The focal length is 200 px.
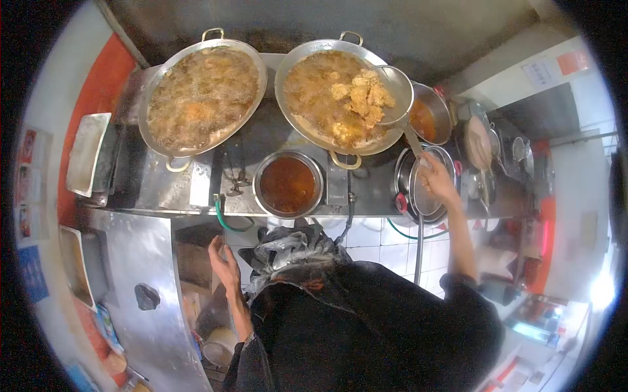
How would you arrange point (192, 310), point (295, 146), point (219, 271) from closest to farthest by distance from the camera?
point (219, 271) → point (295, 146) → point (192, 310)

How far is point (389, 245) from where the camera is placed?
163.2cm

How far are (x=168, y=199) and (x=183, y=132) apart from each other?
13.85 inches

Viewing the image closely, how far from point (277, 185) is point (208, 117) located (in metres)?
0.352

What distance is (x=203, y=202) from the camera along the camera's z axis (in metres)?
0.665

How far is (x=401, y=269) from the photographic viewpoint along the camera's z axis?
1.714 m

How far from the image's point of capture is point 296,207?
0.732 meters

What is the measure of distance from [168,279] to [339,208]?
27.16 inches

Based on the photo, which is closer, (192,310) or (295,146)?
(295,146)

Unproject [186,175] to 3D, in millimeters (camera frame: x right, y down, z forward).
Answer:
(-565, -92, 703)

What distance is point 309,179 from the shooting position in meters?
0.754

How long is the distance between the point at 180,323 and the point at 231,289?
13.60 inches

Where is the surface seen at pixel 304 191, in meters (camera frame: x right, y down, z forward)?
(-0.060, -0.022, 0.744)

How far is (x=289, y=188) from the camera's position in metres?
0.741

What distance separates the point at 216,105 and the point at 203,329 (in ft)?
4.451

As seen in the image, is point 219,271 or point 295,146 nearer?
point 219,271

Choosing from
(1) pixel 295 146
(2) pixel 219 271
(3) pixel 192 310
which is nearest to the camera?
(2) pixel 219 271

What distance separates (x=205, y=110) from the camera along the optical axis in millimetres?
518

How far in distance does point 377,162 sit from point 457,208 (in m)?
0.476

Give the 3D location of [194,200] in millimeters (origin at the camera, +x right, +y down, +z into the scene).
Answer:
(-482, 14, 656)

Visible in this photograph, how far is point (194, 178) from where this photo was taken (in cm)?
65.6

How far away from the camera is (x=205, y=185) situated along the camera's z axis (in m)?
0.666
